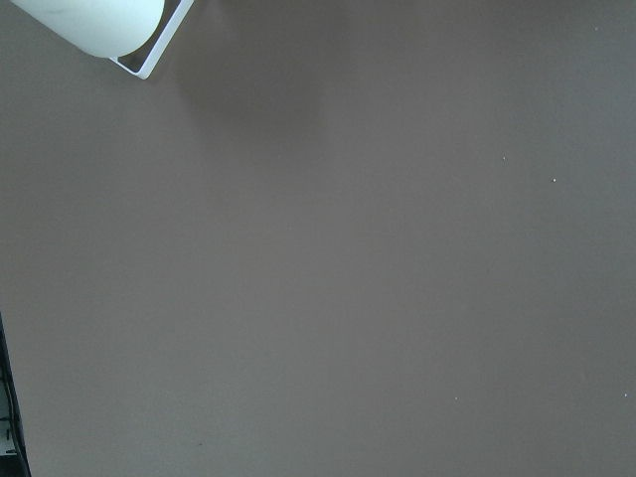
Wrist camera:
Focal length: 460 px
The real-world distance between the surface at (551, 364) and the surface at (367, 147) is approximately 9.0 inches.
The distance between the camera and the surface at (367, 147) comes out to 14.5 inches.
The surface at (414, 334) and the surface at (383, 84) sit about 7.9 inches from each other.
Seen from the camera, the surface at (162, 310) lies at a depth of 15.6 inches.
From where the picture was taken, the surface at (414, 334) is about 14.9 inches away.
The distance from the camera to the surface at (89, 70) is 15.1 inches.
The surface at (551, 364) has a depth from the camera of 14.6 inches.
